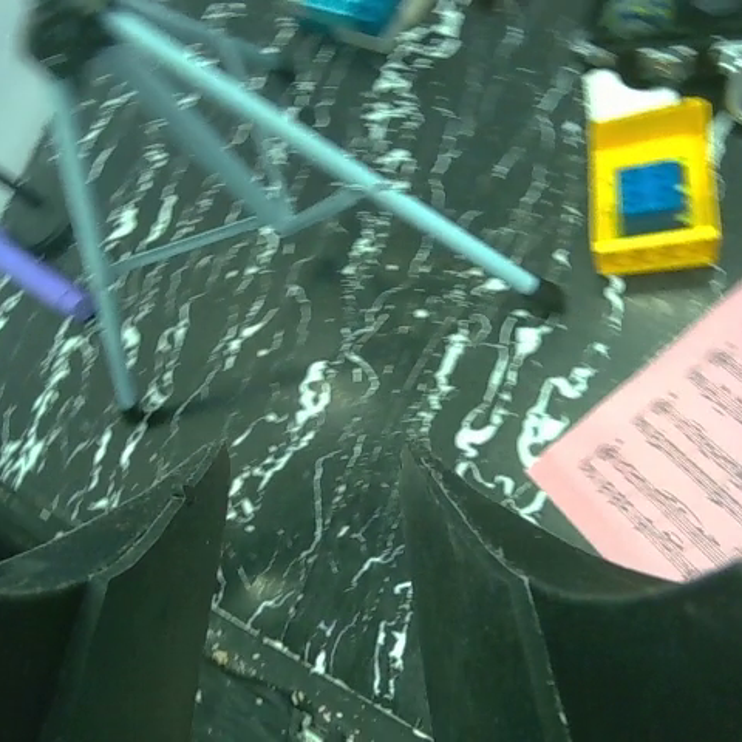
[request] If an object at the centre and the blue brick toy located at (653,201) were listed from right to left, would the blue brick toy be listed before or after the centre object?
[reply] before
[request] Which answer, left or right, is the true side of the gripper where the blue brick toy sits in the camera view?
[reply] right
